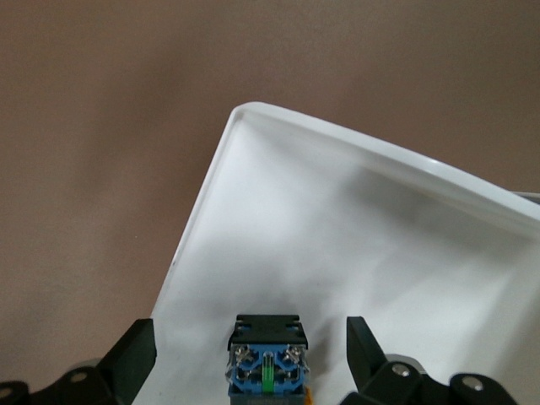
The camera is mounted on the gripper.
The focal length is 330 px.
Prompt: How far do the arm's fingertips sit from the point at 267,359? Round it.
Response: About 1 in straight-line.

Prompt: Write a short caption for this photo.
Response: Gripper over a white tray

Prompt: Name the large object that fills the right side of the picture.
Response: A white tray

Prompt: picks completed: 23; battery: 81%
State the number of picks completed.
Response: 23 picks

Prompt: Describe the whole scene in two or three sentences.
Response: A white, shallow tray with raised edges rests on a plain brown surface. Black gripper fingers reach in from the bottom left and bottom right, and a small blue and black component with a green strip sits between them at the bottom of the view.

